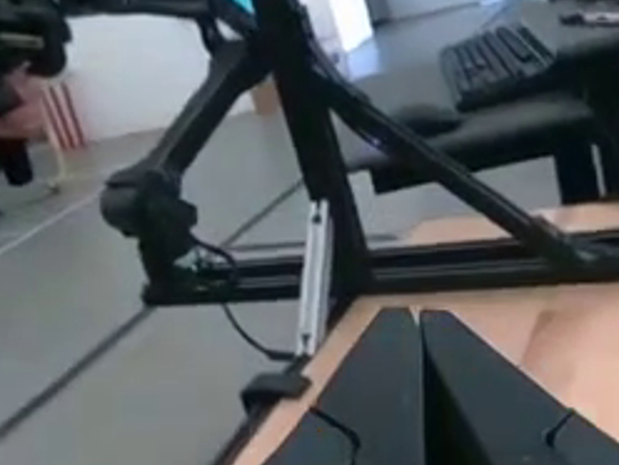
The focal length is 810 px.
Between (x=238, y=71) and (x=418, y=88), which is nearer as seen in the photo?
(x=238, y=71)

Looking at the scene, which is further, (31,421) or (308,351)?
(31,421)

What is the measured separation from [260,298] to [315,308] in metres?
0.147

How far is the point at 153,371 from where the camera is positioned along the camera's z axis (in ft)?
9.298

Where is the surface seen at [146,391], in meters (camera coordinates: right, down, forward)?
(-0.537, 0.524, 2.716)

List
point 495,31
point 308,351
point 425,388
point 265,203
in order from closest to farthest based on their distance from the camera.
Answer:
point 425,388
point 308,351
point 495,31
point 265,203

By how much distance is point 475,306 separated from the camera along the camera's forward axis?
747 millimetres

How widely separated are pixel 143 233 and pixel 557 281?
45.9 cm

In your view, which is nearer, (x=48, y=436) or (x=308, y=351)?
(x=308, y=351)

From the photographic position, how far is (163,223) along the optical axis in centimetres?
91.8

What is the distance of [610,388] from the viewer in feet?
1.890

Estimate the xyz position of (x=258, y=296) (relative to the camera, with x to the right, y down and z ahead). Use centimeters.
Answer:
(-5.6, 7.1, 91.2)

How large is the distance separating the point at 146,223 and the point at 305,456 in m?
0.865

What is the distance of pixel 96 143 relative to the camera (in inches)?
227.44

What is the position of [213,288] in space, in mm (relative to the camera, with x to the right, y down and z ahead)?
(-109, 64, 940)

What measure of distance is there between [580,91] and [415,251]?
1.214 ft

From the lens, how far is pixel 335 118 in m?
0.798

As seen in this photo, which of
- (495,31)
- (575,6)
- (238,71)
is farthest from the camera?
(495,31)

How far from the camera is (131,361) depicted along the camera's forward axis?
2.968m

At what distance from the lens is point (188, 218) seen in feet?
3.076

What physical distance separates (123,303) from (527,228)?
9.551 ft

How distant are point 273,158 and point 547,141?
13.368 feet

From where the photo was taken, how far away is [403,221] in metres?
0.966
